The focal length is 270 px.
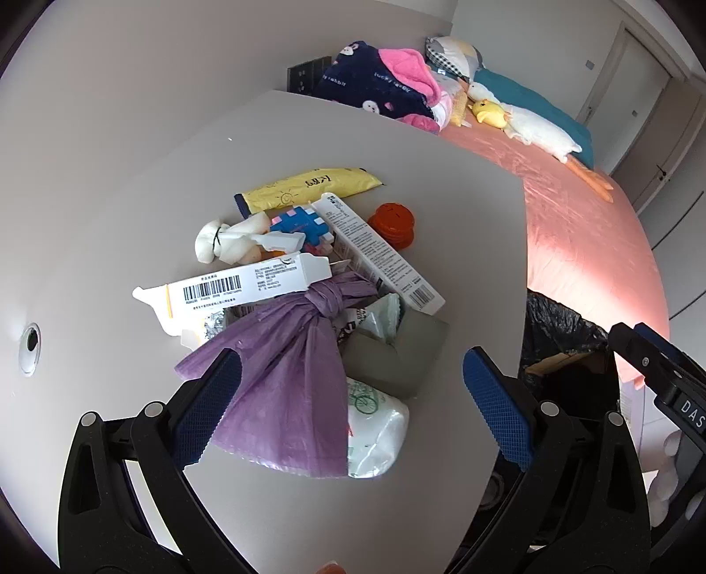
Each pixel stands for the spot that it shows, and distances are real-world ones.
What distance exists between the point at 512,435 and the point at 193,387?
104mm

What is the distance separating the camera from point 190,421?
2.50 inches

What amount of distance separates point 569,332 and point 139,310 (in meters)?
0.597

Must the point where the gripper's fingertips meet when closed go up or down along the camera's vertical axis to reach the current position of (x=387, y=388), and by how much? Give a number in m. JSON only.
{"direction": "down", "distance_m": 0.030}

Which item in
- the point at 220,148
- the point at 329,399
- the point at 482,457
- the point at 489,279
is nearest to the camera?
the point at 329,399

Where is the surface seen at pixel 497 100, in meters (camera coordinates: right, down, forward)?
(0.827, -1.040, 1.148)

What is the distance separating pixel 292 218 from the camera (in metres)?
0.202

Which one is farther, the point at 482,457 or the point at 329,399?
the point at 482,457

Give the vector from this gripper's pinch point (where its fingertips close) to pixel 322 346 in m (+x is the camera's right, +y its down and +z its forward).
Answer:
(-0.017, 0.000, 0.012)

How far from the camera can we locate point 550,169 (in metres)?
1.039

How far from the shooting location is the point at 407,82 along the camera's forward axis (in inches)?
18.18

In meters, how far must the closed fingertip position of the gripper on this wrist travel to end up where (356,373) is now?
0.033

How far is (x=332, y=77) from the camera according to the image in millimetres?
473

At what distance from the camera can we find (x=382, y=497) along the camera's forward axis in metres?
0.143

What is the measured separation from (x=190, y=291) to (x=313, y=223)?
10.4 centimetres

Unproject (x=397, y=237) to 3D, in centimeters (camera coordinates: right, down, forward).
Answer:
(3.6, -3.7, 22.6)

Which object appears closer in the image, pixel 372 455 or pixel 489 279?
pixel 372 455

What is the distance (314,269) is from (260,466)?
0.138 m

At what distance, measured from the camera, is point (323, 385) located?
128 mm

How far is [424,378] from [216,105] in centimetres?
45.8

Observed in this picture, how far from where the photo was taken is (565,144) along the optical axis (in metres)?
1.043

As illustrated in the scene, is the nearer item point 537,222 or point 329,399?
point 329,399

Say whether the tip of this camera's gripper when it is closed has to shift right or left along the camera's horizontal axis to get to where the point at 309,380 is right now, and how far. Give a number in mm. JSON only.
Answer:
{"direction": "left", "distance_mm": 22}

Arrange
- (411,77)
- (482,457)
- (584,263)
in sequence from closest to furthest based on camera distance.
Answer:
1. (482,457)
2. (411,77)
3. (584,263)

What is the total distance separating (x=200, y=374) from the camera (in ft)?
0.386

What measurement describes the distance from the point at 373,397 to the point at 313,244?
11.3cm

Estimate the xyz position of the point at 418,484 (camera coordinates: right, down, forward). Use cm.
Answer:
(4.6, 14.5, 15.0)
